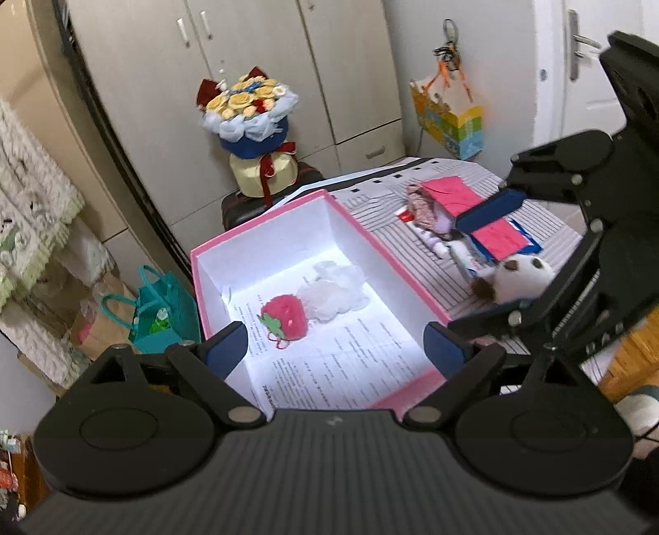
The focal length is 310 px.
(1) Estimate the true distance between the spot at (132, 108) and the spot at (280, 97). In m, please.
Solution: 0.481 m
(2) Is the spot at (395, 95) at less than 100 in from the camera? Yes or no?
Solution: yes
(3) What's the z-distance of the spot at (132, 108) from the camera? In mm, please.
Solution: 724 mm
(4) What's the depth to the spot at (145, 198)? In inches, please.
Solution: 37.3 in
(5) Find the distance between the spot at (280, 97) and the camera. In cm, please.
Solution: 73.3 cm
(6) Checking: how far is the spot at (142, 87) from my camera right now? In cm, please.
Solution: 70.7 cm
